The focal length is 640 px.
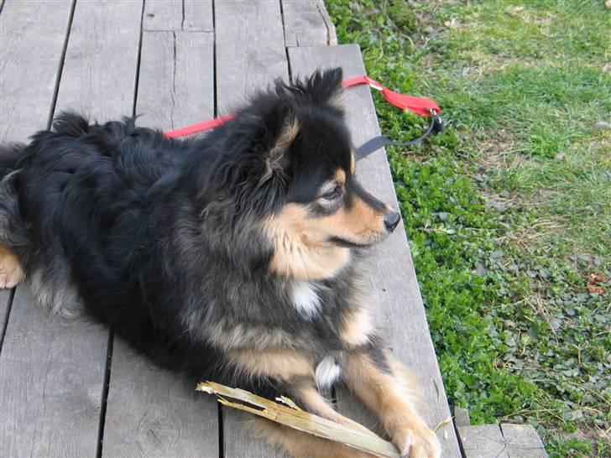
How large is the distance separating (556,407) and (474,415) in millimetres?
438

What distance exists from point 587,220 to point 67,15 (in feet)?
13.2

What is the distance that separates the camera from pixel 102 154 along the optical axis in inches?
119

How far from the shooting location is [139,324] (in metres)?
2.84

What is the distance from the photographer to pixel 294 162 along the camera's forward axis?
233cm

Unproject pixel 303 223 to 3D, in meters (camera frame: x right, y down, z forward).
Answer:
(-0.01, -0.02, 2.41)

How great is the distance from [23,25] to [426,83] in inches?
122

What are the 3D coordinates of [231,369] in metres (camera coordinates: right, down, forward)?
(-0.30, 0.57, 2.61)

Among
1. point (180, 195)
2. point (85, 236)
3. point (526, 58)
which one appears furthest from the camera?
point (526, 58)

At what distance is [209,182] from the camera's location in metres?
2.19

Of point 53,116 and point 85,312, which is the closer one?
point 85,312

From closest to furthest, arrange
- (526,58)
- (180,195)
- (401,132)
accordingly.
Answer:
(180,195), (401,132), (526,58)

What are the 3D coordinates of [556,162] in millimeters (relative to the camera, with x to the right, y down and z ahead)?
(1736, -462, 4445)

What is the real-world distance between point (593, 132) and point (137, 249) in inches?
139

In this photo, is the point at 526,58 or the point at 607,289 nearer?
the point at 607,289

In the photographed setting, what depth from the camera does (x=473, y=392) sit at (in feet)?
10.3

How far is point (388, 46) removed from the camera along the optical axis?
548 centimetres

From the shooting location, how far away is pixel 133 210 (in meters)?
2.75

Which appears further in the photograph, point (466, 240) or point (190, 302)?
point (466, 240)

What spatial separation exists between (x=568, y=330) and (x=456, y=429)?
112 centimetres

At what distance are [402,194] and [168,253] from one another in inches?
81.3

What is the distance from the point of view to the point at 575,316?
3.57m

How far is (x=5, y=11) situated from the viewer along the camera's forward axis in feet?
16.0
